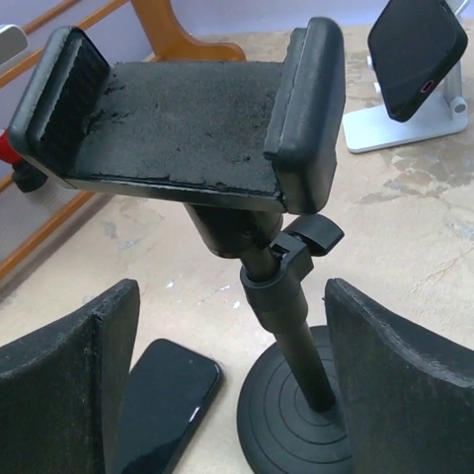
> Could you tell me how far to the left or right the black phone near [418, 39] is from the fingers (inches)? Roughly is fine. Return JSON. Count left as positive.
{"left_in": -6}
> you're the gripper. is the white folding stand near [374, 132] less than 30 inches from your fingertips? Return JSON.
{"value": true}
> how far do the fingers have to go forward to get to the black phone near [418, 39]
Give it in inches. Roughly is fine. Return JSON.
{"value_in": 10}
